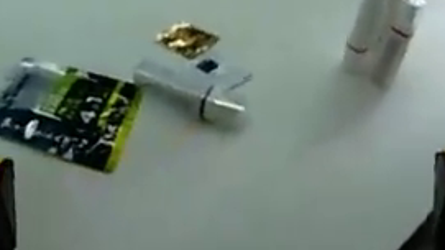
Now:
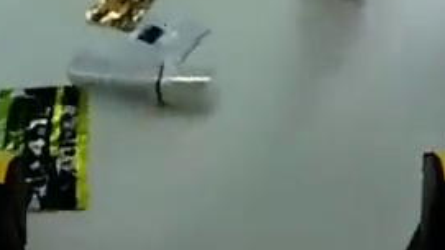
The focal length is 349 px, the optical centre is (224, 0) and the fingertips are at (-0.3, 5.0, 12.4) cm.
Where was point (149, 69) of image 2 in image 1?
[200, 88]
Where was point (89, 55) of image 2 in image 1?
[154, 64]
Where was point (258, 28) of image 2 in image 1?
[295, 85]
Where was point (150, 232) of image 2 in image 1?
[160, 207]
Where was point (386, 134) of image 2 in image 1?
[380, 191]
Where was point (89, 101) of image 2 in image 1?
[142, 98]
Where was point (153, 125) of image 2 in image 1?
[190, 130]
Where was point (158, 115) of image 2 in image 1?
[196, 124]
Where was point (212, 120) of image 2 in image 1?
[239, 141]
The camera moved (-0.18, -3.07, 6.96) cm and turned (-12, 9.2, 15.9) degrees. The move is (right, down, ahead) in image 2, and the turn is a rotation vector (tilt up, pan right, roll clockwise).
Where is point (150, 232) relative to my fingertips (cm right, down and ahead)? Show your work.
Same point in image 1: (160, 207)
Lens distortion: too large to triangulate
Estimated depth: about 19.5 cm
Right of the camera: about -5.0 cm
Down from the camera: about 15.7 cm
From the fingertips = (right, down, depth) - fingertips = (-5.0, 15.7, 19.5) - (-0.3, 5.0, 12.4) = (-4.7, 10.7, 7.1) cm
Between the fingers? no
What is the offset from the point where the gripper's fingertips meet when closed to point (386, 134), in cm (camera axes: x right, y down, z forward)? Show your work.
Same point in image 1: (380, 191)
Lens distortion: too large to triangulate
Estimated depth: about 24.6 cm
Right of the camera: about 13.2 cm
Down from the camera: about 10.8 cm
From the fingertips = (right, down, depth) - fingertips = (13.2, 10.8, 24.6) - (-0.3, 5.0, 12.4) = (13.5, 5.8, 12.2) cm
Between the fingers? no
